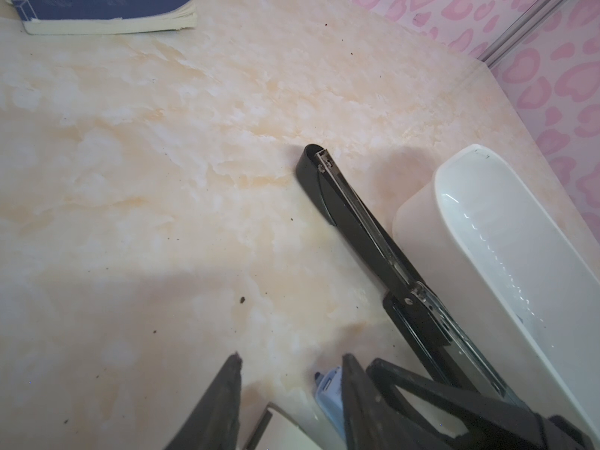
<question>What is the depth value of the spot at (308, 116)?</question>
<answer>27.1 cm</answer>
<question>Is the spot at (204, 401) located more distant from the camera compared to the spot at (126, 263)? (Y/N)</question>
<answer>N</answer>
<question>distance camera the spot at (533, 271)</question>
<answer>29.2 cm</answer>
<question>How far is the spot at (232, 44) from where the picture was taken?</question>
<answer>26.3 cm</answer>
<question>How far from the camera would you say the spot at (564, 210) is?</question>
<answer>48.8 cm</answer>
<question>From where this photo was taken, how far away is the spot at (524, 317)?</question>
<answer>29.9 cm</answer>
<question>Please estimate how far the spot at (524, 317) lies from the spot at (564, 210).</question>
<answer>32.4 cm</answer>
